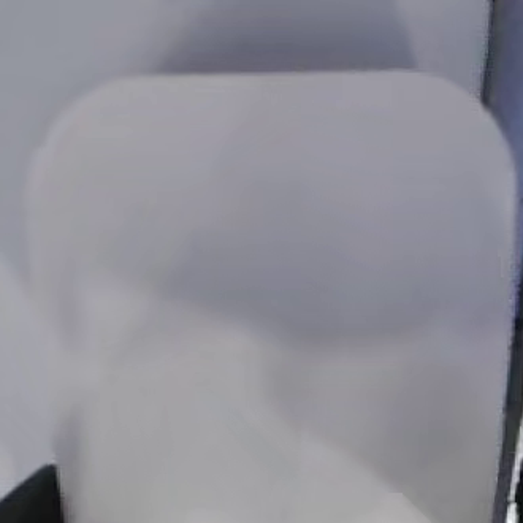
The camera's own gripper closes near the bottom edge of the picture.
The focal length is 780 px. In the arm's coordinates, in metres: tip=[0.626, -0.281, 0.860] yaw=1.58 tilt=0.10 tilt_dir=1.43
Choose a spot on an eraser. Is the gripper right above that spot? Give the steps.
Eraser: pixel (278, 393)
Spot straight below the gripper: (297, 510)
Gap right in the image ~ -0.003 m
Gap up in the image ~ 0.020 m
Image right, in the arm's axes = (cos(yaw), sin(yaw)) = (cos(1.58), sin(1.58)) = (-0.009, 1.000)
Image up, in the arm's axes = (-sin(yaw), cos(yaw)) = (-1.000, -0.009)
Move = gap right * image right + gap up * image up = -0.003 * (-0.009, 1.000) + 0.020 * (-1.000, -0.009) = (-0.020, -0.003) m
Target = tip + move = (0.626, -0.281) + (-0.020, -0.003) = (0.606, -0.284) m
Distance to move = sqrt((-0.020)**2 + (-0.003)**2) = 0.02022 m
Lined up (within 0.02 m)? 0.02022 >= 0.02, so no
